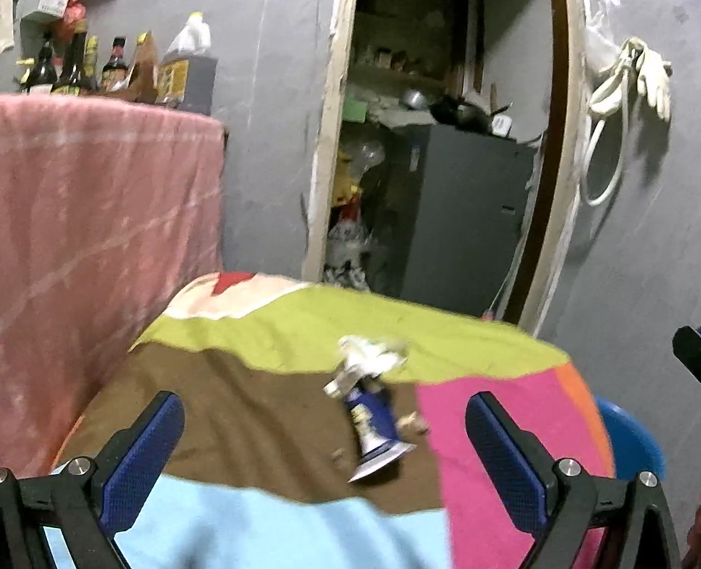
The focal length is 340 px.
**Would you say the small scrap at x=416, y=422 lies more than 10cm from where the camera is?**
yes

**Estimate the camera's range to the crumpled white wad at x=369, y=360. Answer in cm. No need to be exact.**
It's about 26cm away.

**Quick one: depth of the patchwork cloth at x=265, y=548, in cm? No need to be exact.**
The depth is 13cm.

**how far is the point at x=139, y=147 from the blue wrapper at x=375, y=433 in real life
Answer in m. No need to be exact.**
Best guess: 0.36m.

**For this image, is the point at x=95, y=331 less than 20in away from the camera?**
yes

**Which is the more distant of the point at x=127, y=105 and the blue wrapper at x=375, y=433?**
The point at x=127, y=105 is deeper.

